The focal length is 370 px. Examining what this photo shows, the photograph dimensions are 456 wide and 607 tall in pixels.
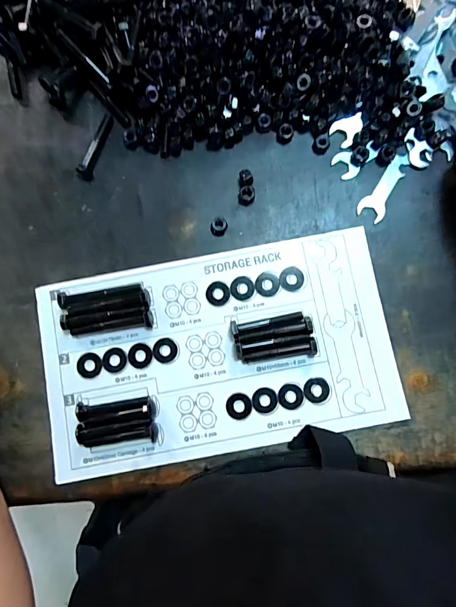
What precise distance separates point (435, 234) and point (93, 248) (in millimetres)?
353

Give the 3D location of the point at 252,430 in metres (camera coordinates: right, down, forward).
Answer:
(0.023, 0.120, 0.348)

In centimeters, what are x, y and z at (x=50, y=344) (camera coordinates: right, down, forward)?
(-17.7, 4.1, 36.7)

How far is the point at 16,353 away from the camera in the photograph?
1.208ft

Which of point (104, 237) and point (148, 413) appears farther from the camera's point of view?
point (104, 237)

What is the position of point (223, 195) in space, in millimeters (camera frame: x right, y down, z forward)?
(-4, -113, 384)

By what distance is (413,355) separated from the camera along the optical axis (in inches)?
14.17

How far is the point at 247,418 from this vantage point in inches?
13.78

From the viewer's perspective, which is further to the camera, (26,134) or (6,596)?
(26,134)

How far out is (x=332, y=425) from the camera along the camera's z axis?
34.5 cm

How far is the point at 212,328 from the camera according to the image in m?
0.364

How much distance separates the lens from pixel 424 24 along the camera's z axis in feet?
1.228

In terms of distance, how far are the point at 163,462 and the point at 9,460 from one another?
150mm

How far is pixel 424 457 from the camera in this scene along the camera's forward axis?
1.130 feet

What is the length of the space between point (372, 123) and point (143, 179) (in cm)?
24.5

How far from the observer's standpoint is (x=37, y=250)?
386mm

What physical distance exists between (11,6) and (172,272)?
31.3 cm

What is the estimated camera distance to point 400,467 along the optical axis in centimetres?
34.6

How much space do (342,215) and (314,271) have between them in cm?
6.8

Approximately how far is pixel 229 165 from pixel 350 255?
0.518ft

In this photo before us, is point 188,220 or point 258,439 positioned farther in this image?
point 188,220
